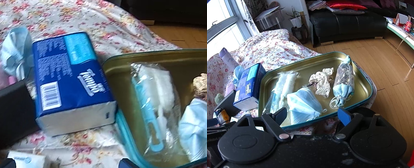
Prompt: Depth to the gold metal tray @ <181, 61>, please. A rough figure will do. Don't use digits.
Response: Thirty-nine centimetres

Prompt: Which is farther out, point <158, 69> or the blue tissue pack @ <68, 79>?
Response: Point <158, 69>

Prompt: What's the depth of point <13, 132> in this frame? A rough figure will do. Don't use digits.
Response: Twenty-five centimetres

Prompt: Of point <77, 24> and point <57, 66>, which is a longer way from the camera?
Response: Point <77, 24>

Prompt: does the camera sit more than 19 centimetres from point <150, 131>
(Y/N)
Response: Y

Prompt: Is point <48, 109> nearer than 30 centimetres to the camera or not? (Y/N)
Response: Y

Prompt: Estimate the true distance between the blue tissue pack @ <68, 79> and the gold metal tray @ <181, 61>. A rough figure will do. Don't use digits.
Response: Twenty-five centimetres

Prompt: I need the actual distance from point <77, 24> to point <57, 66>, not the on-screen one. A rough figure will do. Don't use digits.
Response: Twenty-three centimetres

